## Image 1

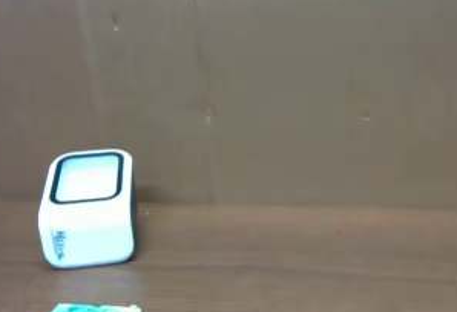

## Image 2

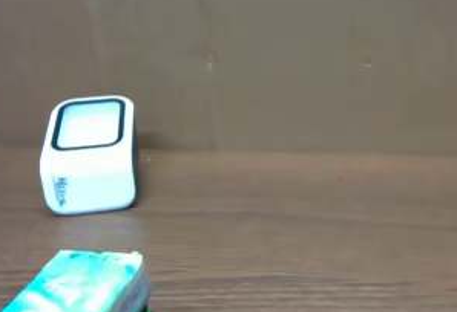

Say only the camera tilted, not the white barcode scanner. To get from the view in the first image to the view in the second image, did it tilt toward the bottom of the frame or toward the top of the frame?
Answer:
Toward the bottom of the frame.
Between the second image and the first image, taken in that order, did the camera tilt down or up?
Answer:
Up.
